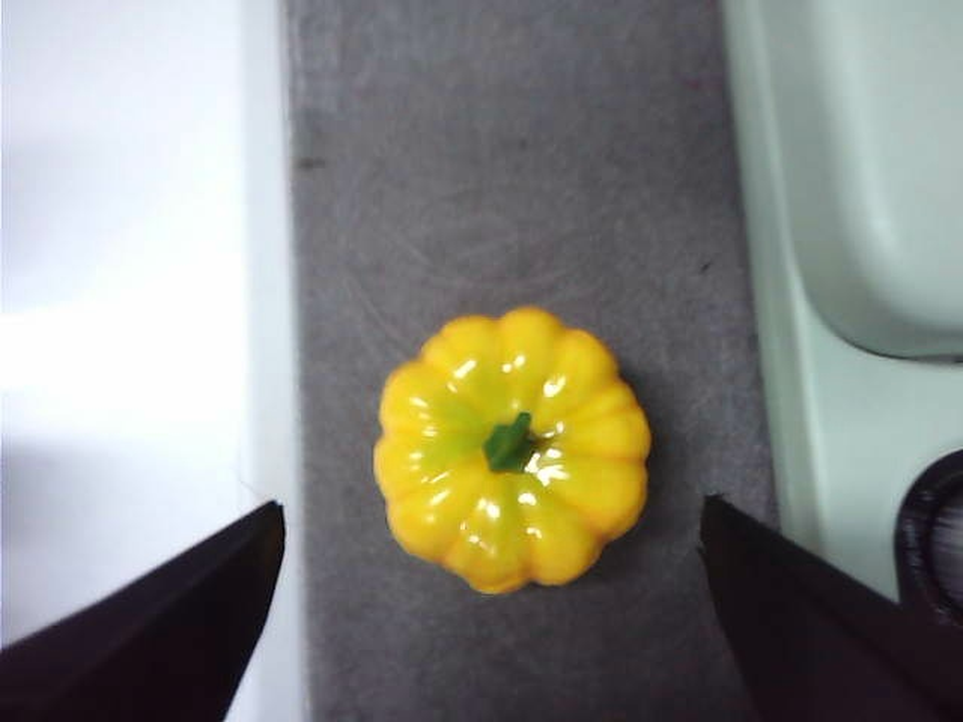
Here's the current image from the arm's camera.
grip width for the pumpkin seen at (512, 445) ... 7.4cm
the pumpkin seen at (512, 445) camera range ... 16.6cm
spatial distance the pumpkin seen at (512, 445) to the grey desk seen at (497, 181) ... 11.3cm
